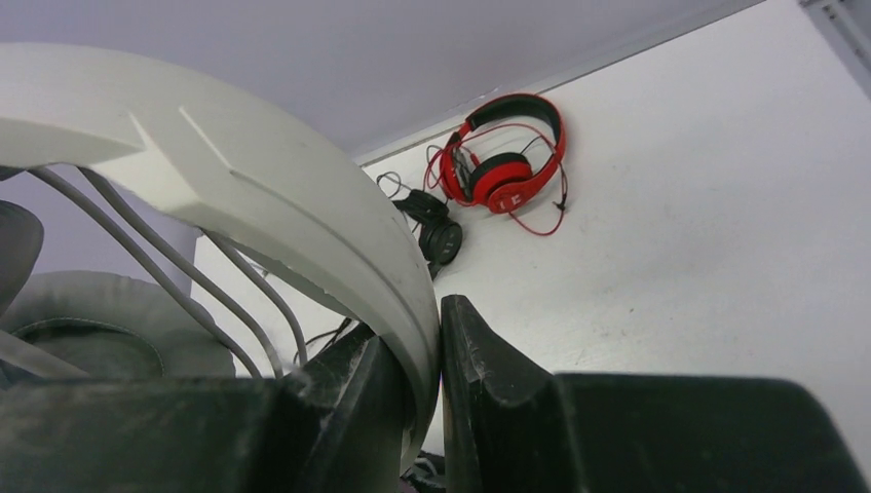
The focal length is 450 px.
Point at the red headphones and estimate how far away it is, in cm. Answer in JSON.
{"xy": [497, 184], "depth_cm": 59.0}
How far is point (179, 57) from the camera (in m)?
0.592
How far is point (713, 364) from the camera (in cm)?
47.5
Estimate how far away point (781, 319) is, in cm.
46.2
